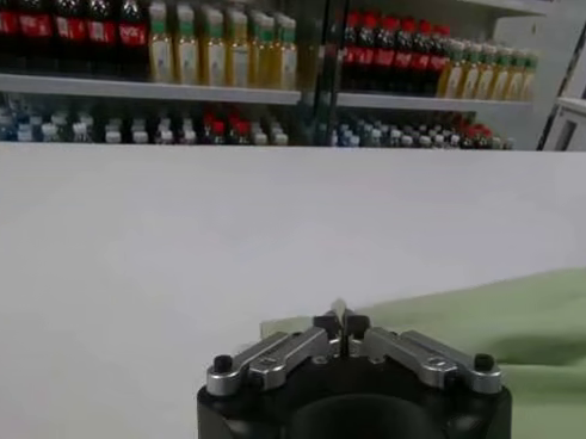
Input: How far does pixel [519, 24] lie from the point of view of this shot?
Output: 163.6 centimeters
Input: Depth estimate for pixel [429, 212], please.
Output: 43.5 centimeters
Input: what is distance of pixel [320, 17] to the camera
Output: 109.4 centimeters
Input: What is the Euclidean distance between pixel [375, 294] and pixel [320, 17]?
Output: 100.2 centimeters
